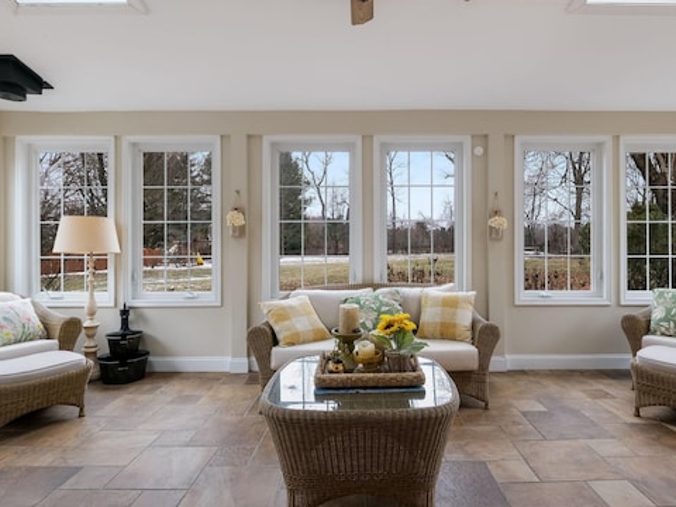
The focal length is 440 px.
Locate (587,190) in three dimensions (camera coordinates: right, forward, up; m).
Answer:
(2.49, 4.22, 0.62)

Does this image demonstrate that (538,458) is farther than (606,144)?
No

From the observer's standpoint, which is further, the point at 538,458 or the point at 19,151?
the point at 19,151

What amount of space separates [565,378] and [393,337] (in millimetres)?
2409

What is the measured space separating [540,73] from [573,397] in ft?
8.65

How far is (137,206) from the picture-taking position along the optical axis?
14.5ft

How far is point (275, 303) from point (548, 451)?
218 cm

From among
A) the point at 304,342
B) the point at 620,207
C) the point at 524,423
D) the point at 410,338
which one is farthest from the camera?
the point at 620,207

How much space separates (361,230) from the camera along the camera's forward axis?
4220 millimetres

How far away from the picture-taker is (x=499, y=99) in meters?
3.92

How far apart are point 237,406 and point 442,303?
1.80 m

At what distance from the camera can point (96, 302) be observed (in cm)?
432

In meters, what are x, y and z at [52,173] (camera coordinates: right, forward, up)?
(-2.78, 4.49, 0.78)

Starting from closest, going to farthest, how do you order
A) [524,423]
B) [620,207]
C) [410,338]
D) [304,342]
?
[410,338] < [524,423] < [304,342] < [620,207]

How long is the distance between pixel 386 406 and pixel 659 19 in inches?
130

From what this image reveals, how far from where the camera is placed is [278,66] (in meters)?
3.58

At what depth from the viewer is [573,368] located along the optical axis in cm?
409

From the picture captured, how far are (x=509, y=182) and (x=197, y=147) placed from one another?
304 cm

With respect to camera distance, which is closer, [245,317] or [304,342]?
[304,342]

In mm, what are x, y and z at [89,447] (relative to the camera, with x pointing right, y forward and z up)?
(-1483, 2737, -1162)

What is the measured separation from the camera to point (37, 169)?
4.48 meters

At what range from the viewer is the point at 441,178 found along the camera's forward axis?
4.30m

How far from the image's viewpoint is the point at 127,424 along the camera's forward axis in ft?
10.1
